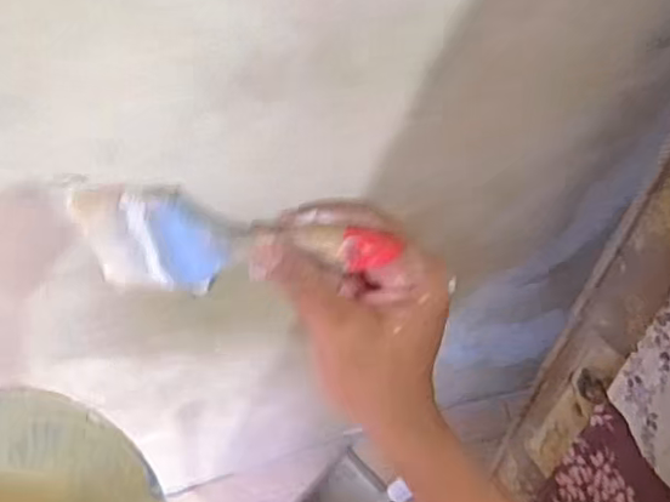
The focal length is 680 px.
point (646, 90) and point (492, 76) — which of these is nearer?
point (492, 76)

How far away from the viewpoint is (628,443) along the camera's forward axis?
2.399 feet

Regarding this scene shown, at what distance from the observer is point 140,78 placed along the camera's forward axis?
0.470 m

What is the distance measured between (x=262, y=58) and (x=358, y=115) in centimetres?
12.7

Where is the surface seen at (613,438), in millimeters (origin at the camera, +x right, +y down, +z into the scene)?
(277, 192, 749)

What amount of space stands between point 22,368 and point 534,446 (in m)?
0.619

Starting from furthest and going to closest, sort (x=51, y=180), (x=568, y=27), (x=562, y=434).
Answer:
(x=562, y=434) → (x=568, y=27) → (x=51, y=180)

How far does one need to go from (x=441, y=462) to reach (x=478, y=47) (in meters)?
0.364

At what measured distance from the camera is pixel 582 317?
30.63 inches

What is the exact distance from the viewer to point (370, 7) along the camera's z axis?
0.501m

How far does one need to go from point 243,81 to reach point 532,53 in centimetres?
27.1

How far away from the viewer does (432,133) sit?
26.08 inches

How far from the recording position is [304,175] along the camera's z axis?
24.75 inches

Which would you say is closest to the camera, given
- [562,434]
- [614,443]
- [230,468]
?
[614,443]

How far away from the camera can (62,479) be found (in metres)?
0.569

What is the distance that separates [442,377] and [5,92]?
101.2cm

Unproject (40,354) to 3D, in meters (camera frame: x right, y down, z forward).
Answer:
(-0.329, 0.117, 0.713)

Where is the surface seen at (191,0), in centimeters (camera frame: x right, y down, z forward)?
(-9.5, -16.4, 43.1)

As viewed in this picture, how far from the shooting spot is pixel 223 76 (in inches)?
19.33

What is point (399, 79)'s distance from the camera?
58.3cm

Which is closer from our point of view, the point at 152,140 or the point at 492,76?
the point at 152,140

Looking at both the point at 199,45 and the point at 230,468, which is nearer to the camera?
the point at 199,45

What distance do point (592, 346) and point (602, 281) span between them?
0.072 m
